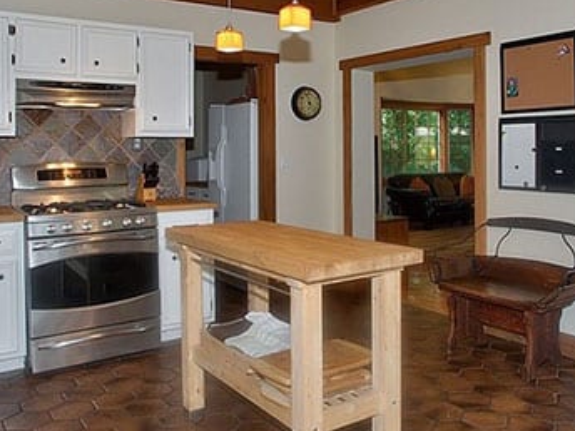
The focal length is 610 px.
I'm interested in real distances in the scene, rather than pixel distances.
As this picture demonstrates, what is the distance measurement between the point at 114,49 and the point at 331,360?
8.95 ft

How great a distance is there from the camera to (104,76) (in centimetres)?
417

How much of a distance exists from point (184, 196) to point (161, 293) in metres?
0.93

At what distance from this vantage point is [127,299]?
13.2 ft

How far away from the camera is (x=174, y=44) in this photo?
440 centimetres

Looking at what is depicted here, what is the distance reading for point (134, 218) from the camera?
4007 mm

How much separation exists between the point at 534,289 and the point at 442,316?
1.17m

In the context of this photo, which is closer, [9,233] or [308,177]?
[9,233]

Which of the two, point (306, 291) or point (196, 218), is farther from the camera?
point (196, 218)

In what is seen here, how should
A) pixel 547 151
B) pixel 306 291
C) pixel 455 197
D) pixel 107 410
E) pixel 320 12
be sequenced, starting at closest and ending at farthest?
pixel 306 291 → pixel 107 410 → pixel 547 151 → pixel 320 12 → pixel 455 197

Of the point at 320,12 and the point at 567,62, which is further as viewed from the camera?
the point at 320,12

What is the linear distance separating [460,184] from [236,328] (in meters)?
8.22

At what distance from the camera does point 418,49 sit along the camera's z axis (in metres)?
4.76

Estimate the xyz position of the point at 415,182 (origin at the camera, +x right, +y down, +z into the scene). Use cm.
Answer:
(216, -58, 1011)

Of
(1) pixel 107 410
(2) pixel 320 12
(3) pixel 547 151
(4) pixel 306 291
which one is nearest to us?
(4) pixel 306 291

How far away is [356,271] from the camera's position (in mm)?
2220

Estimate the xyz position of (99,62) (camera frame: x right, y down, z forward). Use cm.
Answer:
(-127, -105, 414)

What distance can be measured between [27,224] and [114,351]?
38.0 inches

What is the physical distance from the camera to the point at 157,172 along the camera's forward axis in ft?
15.4

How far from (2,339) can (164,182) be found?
1.59 metres

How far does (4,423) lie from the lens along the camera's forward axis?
317 centimetres

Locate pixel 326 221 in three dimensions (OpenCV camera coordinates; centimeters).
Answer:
(39, 3, 582)

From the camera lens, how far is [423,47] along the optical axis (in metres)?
4.70
